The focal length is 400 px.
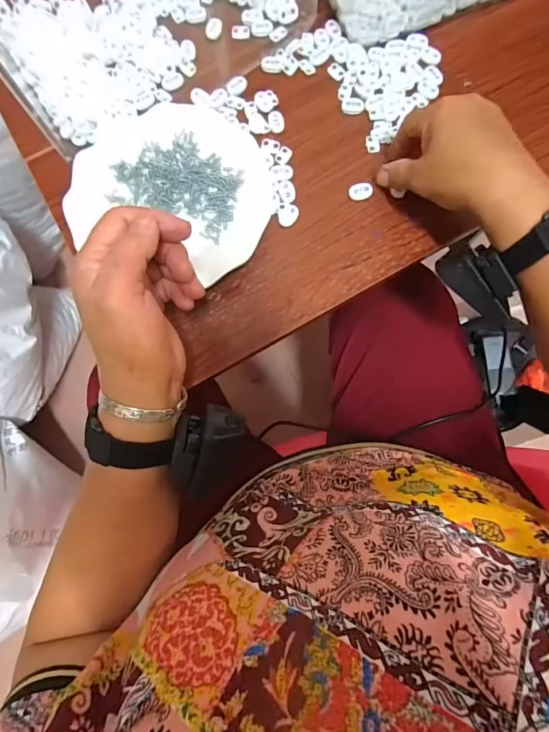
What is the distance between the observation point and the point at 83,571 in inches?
10.32

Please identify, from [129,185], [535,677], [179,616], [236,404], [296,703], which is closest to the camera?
[535,677]

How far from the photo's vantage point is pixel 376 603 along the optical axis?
0.620 ft

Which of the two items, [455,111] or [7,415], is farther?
[7,415]

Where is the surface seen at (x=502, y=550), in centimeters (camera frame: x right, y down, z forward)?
(11.4, 9.2, 19.7)

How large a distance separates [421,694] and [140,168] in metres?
0.435

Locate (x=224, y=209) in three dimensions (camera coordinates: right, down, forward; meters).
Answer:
(-0.048, -0.148, 0.375)

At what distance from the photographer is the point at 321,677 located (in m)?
0.174

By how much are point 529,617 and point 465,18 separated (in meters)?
0.533

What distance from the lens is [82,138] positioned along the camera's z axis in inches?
15.22

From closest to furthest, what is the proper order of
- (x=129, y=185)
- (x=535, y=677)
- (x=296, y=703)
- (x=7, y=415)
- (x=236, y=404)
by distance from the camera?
(x=535, y=677), (x=296, y=703), (x=129, y=185), (x=7, y=415), (x=236, y=404)

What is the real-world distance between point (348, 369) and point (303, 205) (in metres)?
0.196

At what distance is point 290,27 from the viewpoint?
0.406 m

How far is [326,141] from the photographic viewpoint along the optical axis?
1.291 ft

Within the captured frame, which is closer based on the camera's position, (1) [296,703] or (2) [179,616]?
(1) [296,703]

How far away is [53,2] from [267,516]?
51.2 centimetres

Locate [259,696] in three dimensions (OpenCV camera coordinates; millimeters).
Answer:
(-7, 141, 169)

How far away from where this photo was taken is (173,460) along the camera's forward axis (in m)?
0.257

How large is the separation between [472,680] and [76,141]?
0.492 m

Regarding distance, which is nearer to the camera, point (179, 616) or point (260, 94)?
point (179, 616)

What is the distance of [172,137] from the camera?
383 mm

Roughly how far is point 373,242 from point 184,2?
33.1 cm

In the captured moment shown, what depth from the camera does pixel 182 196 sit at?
0.378 metres
